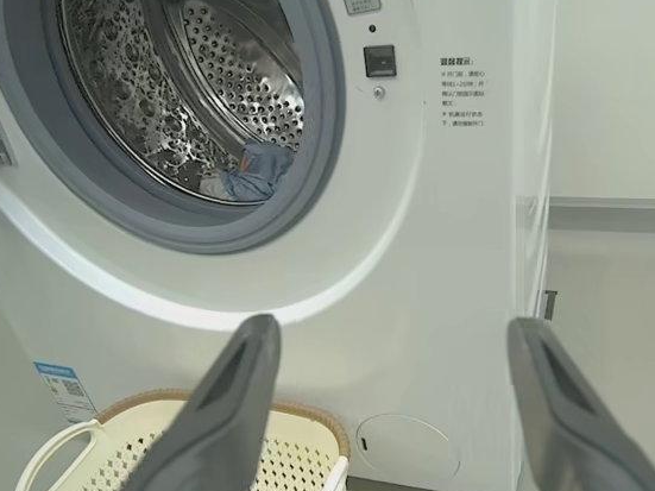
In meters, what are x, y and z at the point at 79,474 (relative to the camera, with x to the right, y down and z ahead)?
(-0.259, 0.238, 0.600)

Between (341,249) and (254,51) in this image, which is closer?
(341,249)

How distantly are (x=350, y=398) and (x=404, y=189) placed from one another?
23.3 centimetres

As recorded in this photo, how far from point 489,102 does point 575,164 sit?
747 mm

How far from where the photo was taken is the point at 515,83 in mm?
397

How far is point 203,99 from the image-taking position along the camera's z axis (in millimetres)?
911

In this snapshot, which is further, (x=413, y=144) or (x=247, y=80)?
(x=247, y=80)

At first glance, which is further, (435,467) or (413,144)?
(435,467)

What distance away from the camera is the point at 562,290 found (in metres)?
0.979

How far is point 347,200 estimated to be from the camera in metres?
0.499

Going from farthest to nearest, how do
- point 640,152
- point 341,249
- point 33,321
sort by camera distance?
point 640,152 → point 33,321 → point 341,249

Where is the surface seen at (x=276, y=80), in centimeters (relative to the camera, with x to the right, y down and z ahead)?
(-6.9, -22.8, 85.9)

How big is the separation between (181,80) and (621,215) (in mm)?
895

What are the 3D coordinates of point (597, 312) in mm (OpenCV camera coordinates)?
(439, 106, 915)

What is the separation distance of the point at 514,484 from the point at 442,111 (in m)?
0.393

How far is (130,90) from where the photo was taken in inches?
32.66

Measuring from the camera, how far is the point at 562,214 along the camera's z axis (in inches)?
48.65

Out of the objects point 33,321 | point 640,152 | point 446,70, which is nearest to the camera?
point 446,70

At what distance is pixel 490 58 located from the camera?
0.393 m

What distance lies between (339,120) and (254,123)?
426mm

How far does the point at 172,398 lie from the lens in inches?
25.27

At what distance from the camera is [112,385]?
71.0 centimetres

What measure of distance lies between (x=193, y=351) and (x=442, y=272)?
29.2cm
